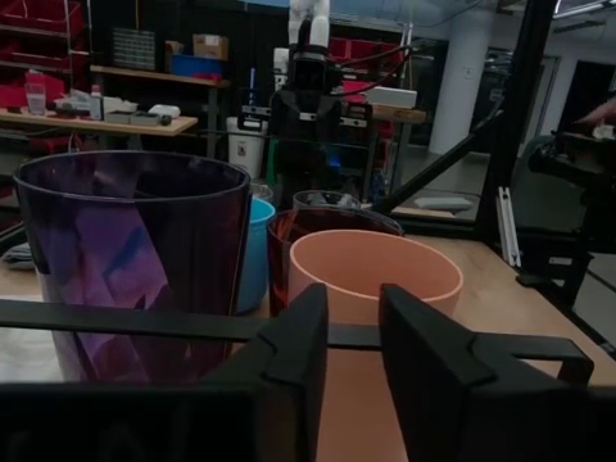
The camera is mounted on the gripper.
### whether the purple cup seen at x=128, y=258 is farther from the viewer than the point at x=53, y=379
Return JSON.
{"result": false}

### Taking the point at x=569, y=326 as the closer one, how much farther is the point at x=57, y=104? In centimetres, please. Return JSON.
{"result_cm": 207.8}

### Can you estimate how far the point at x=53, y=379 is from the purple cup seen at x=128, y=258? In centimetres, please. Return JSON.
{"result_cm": 19.8}

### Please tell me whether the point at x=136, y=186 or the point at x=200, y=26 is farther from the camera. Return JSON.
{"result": "point at x=200, y=26"}

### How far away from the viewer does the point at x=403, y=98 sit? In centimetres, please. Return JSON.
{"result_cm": 251.1}

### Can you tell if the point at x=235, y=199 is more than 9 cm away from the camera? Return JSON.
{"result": true}

